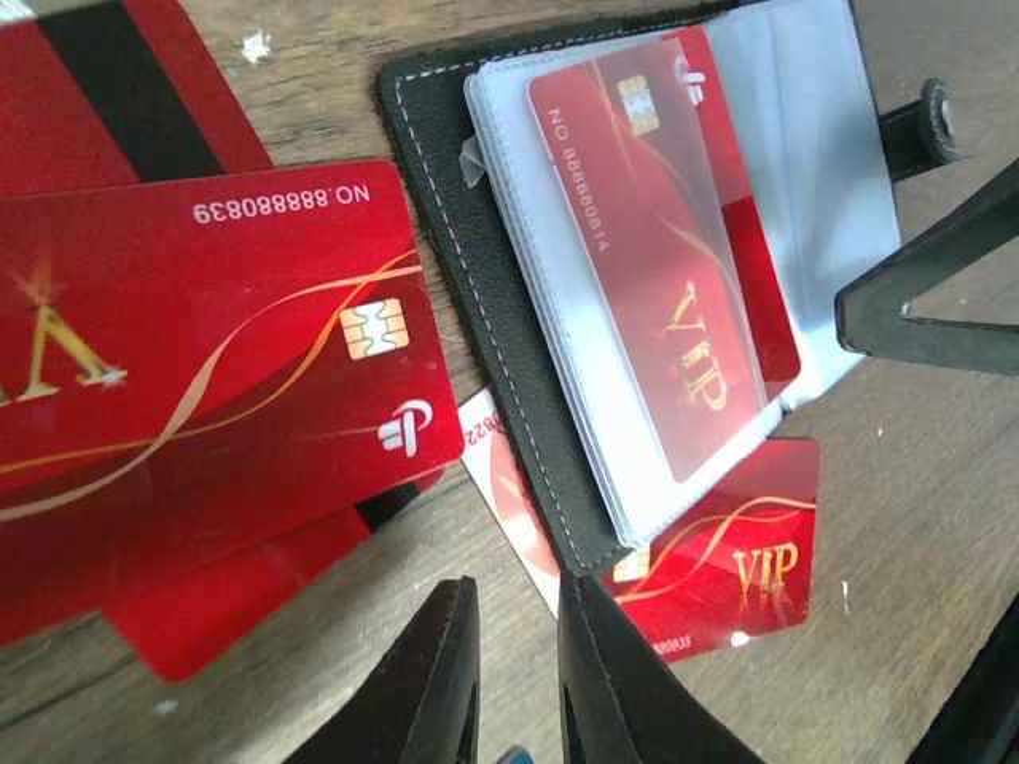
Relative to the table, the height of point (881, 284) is 1.2 in.
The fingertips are 1.0 in off the table.
